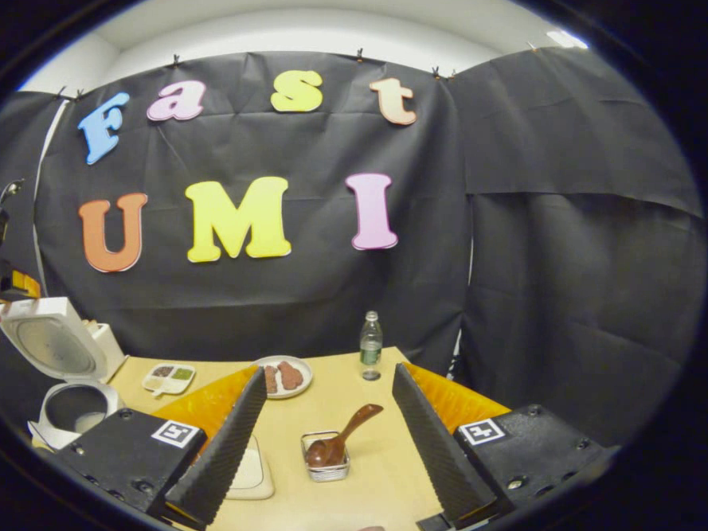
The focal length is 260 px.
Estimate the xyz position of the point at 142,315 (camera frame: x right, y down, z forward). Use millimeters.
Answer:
(-737, 200, 651)

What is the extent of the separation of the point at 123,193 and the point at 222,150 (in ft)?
1.327

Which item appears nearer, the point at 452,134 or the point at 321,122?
the point at 321,122

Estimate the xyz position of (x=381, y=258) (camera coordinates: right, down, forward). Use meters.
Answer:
(0.099, -0.029, 0.928)

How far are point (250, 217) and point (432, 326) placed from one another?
87.9cm

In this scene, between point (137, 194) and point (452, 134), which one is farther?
point (452, 134)

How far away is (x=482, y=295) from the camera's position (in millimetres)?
978

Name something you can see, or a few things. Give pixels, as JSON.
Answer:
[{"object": "pale shallow dish", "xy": [251, 472]}, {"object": "yellow table", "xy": [372, 488]}, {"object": "far-off cooker", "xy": [68, 376]}, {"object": "small wire chopstick holder", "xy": [326, 466]}, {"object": "water bottle", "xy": [370, 346]}]

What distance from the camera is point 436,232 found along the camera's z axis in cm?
99.3

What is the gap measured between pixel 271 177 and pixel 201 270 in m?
0.428

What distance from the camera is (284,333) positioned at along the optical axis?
846mm

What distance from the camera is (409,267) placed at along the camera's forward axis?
3.208 feet

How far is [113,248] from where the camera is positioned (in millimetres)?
587

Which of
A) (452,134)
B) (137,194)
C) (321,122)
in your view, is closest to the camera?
(137,194)

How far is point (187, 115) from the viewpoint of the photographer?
621 millimetres

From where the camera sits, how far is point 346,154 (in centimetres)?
85.3

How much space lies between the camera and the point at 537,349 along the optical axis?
2.299ft

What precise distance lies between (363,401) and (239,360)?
50.2 centimetres
